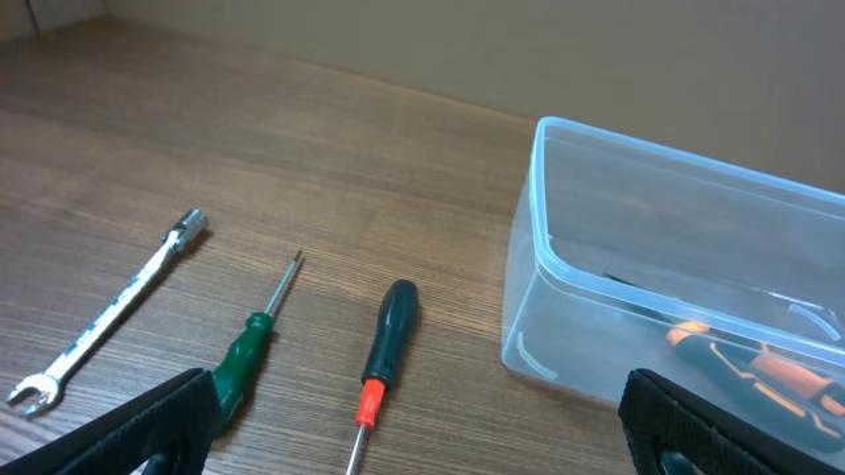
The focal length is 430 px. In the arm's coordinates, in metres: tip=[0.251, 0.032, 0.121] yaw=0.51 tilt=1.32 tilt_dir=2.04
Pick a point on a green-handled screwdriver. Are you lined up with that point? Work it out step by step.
Green-handled screwdriver: pixel (235, 371)
Where the gripper would land if lowered vertically: below the picture
Error right in the picture ≈ -0.075 m
Error up in the picture ≈ 0.072 m
Picture right, in the arm's axes = (cos(yaw), sin(yaw)) = (cos(0.51), sin(0.51)) = (0.873, 0.488)
Picture up, in the arm's axes = (-sin(yaw), cos(yaw)) = (-0.488, 0.873)
Move = error right × picture right + error up × picture up = -0.075 × (0.873, 0.488) + 0.072 × (-0.488, 0.873) = (-0.101, 0.026) m
New position = tip + move = (0.251, 0.032) + (-0.101, 0.026) = (0.150, 0.058) m
Length of the move = √((-0.101)² + 0.026²) = 0.104 m
Lined up (within 0.02 m)? 0.104 ≥ 0.02, so no
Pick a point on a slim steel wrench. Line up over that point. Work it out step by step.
Slim steel wrench: pixel (45, 383)
Where the gripper would land if lowered vertically: below the picture
Error right in the picture ≈ -0.161 m
Error up in the picture ≈ 0.058 m
Picture right, in the arm's axes = (cos(yaw), sin(yaw)) = (cos(0.51), sin(0.51)) = (0.873, 0.488)
Picture up, in the arm's axes = (-sin(yaw), cos(yaw)) = (-0.488, 0.873)
Move = error right × picture right + error up × picture up = -0.161 × (0.873, 0.488) + 0.058 × (-0.488, 0.873) = (-0.169, -0.028) m
New position = tip + move = (0.251, 0.032) + (-0.169, -0.028) = (0.082, 0.004) m
Length of the move = √((-0.169)² + (-0.028)²) = 0.171 m
Lined up to begin with (within 0.02 m)? 0.171 ≥ 0.02, so no
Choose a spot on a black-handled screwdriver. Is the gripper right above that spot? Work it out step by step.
Black-handled screwdriver: pixel (400, 304)
Where the gripper would land if lowered vertically: below the picture
Error right in the picture ≈ 0.008 m
Error up in the picture ≈ 0.127 m
Picture right, in the arm's axes = (cos(yaw), sin(yaw)) = (cos(0.51), sin(0.51)) = (0.873, 0.488)
Picture up, in the arm's axes = (-sin(yaw), cos(yaw)) = (-0.488, 0.873)
Move = error right × picture right + error up × picture up = 0.008 × (0.873, 0.488) + 0.127 × (-0.488, 0.873) = (-0.055, 0.115) m
New position = tip + move = (0.251, 0.032) + (-0.055, 0.115) = (0.196, 0.147) m
Length of the move = √((-0.055)² + 0.115²) = 0.127 m
Lined up (within 0.02 m)? 0.127 ≥ 0.02, so no
